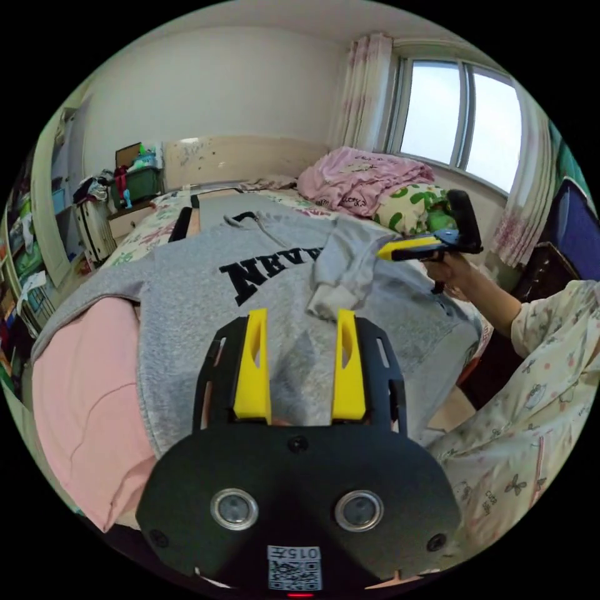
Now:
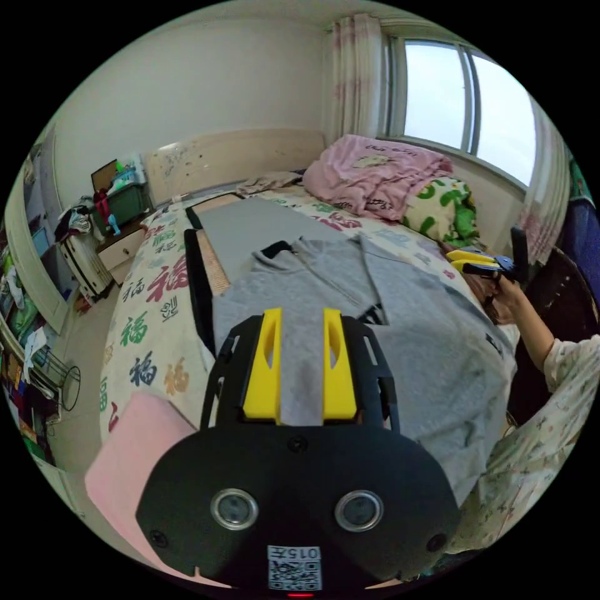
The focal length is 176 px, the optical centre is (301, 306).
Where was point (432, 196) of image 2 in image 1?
[403, 195]
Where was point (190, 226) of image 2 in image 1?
[189, 206]
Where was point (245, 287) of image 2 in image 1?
[209, 234]
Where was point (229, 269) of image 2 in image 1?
[204, 227]
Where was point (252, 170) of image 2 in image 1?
[257, 172]
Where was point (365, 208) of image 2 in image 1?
[340, 204]
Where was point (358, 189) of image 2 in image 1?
[336, 188]
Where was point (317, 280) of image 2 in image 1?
[263, 234]
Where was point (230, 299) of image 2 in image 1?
[195, 239]
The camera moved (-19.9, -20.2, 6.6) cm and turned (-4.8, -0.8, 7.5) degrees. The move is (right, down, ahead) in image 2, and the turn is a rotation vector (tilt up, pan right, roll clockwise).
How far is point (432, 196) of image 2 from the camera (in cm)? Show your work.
Match in image 1: (403, 195)
Lens distortion: too large to triangulate
Depth ≈ 71.8 cm
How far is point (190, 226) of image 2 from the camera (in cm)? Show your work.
Match in image 1: (189, 206)
Lens distortion: too large to triangulate
Depth ≈ 87.1 cm
